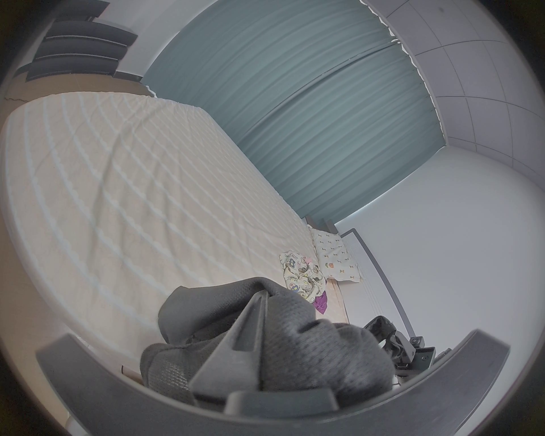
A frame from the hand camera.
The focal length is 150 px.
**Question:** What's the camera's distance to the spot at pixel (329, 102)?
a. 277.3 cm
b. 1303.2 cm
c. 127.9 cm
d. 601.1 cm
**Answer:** c

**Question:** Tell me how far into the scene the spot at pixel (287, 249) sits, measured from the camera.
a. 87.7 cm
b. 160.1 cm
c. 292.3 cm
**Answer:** a

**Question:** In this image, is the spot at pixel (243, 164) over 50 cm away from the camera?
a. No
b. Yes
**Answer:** b

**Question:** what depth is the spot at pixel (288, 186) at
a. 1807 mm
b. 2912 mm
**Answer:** a

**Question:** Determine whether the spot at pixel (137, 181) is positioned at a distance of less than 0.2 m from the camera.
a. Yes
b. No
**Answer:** b

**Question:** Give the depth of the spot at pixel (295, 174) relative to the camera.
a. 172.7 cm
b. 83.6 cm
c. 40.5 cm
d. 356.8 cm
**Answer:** a

